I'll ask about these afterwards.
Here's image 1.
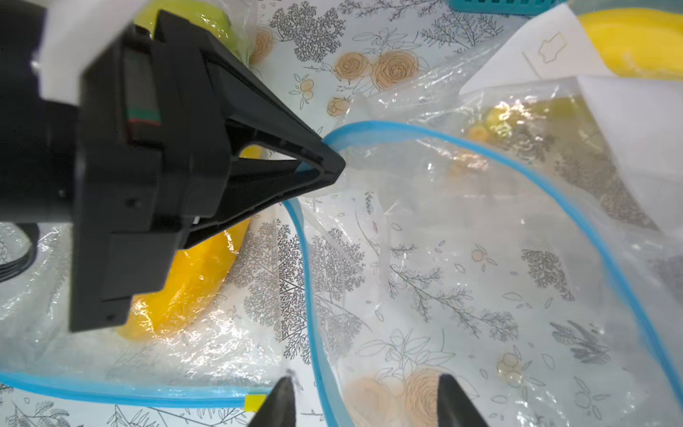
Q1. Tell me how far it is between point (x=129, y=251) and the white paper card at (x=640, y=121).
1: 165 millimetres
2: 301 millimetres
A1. 1

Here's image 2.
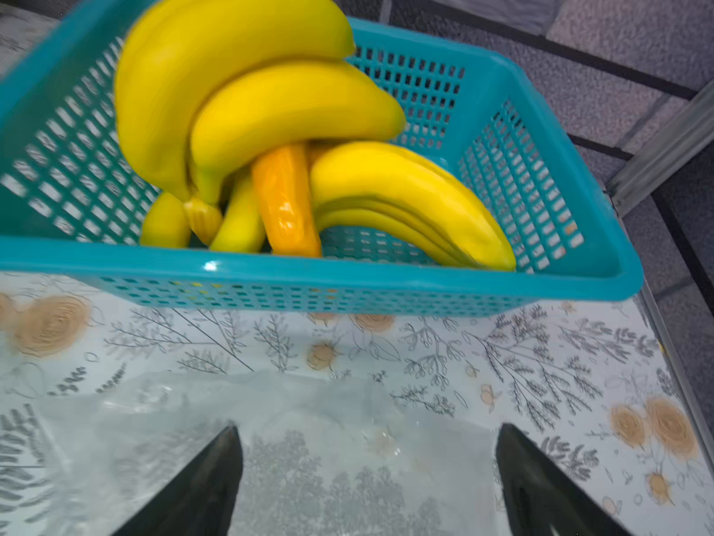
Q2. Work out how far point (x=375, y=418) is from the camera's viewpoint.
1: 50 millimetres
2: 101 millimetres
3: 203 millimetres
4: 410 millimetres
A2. 3

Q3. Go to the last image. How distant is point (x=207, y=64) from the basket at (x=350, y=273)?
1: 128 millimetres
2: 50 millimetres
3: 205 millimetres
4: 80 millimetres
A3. 1

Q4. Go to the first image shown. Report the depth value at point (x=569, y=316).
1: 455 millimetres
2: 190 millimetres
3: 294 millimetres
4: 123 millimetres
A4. 2

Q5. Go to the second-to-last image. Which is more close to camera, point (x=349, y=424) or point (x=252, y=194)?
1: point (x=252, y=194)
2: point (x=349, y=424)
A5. 1

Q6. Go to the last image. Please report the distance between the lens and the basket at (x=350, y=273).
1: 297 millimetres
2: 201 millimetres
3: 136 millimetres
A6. 3

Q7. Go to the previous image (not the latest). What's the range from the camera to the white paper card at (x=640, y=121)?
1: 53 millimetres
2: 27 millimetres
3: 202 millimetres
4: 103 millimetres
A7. 4

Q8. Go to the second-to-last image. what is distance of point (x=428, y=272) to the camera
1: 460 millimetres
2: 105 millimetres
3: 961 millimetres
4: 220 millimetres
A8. 4

